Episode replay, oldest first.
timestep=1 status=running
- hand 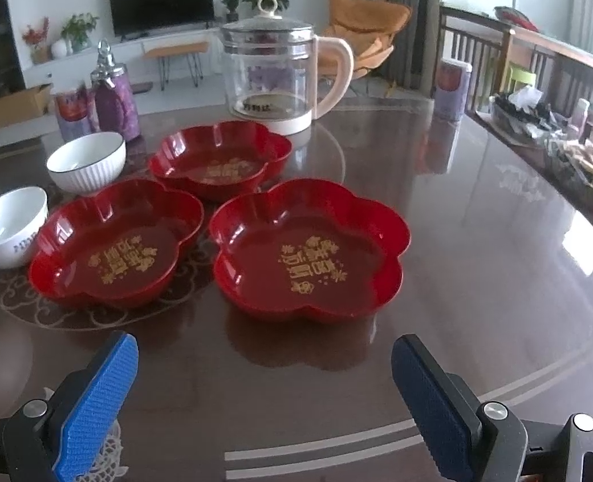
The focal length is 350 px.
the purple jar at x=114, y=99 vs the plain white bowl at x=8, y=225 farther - The purple jar
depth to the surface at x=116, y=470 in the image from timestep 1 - 177 mm
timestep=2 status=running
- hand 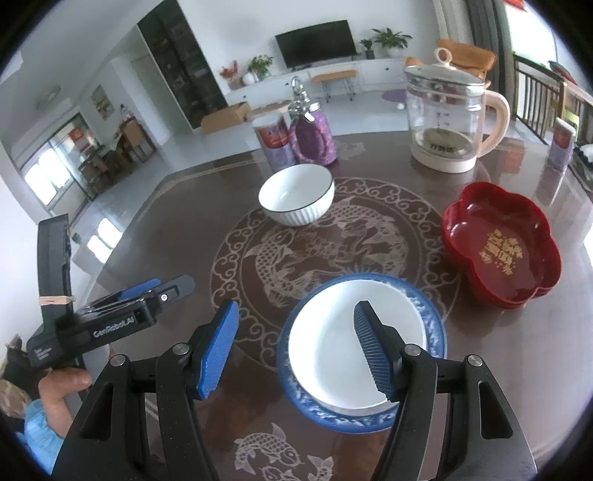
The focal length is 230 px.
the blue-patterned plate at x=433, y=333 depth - 165 mm
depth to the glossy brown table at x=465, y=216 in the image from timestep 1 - 401 mm
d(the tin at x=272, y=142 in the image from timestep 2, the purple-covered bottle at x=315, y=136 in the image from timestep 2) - 84 mm
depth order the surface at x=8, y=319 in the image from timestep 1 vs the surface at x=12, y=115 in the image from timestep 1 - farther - The surface at x=12, y=115 in the image from timestep 1
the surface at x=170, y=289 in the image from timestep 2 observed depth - 170 mm
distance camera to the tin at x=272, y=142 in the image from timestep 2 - 410 mm
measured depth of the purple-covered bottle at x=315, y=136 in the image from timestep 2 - 384 mm
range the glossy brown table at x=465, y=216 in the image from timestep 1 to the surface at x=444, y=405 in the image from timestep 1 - 375 mm
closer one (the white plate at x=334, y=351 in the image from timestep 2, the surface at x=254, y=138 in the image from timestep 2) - The white plate at x=334, y=351 in the image from timestep 2
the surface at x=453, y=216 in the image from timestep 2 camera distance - 229 mm
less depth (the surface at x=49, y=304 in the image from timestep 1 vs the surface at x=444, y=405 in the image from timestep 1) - The surface at x=444, y=405 in the image from timestep 1
